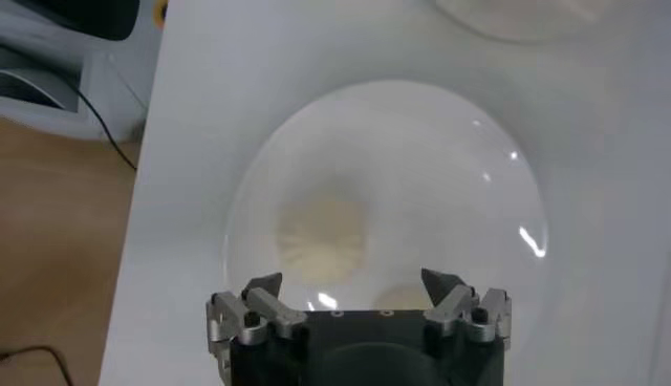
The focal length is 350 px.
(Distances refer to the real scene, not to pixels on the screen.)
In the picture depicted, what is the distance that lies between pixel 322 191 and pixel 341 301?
0.350ft

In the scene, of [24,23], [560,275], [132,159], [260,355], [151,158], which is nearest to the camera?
[260,355]

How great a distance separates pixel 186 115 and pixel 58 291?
0.94 meters

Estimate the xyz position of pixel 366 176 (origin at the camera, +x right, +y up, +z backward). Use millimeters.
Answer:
(27, 21, -327)

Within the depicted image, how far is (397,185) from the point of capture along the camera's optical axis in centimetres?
33.4

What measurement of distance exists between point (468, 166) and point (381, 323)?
234 mm

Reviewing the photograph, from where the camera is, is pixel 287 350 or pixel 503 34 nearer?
pixel 287 350

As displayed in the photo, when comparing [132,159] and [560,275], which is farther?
[132,159]

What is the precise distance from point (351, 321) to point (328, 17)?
0.913ft

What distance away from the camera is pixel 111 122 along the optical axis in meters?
0.76

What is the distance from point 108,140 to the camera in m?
0.78

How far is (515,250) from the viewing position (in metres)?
0.35

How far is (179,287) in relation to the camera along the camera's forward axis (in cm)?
30.4

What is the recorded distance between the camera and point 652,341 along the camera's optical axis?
1.335 ft

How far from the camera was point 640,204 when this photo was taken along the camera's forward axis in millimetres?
394

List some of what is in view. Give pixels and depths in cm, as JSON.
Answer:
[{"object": "plate", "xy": [440, 178], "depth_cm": 34.1}, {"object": "baozi", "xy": [321, 233], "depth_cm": 31.5}]

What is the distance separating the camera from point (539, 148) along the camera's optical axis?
0.37m

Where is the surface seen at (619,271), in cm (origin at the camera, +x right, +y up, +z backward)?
(32.4, -8.2, -39.3)
